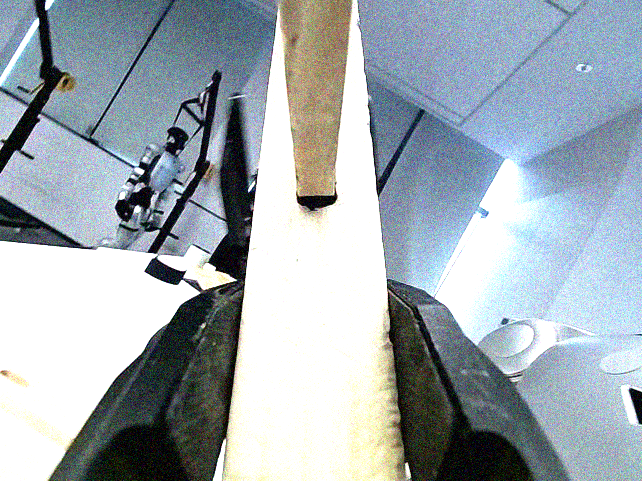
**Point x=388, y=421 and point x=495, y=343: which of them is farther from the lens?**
point x=495, y=343

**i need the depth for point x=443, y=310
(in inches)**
approx. 2.7 inches

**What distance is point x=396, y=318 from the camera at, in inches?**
approx. 3.0 inches

